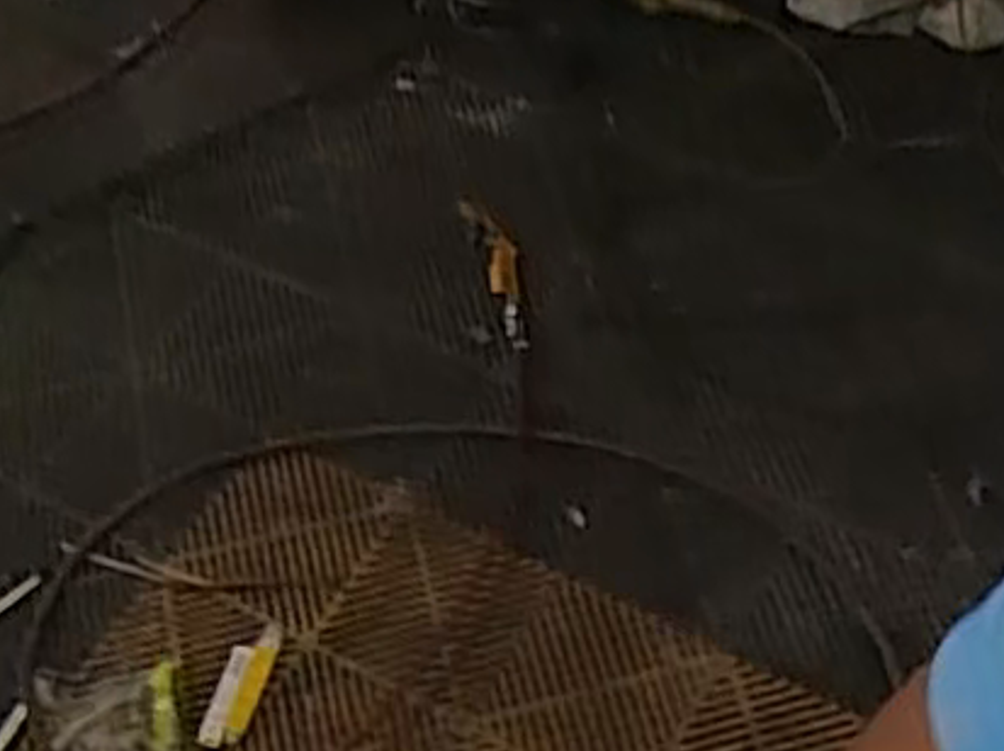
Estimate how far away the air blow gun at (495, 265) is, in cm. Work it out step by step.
Opposite edges: (472, 201), (522, 352)
Real size ≈ 19.0 cm
Apparent size = √((522 - 472)² + (352 - 201)²) = 159 px
Focal length ≈ 1550 px
Distance = focal length × real size / apparent size = 1550 × 19.0 / 159 = 185.2 cm
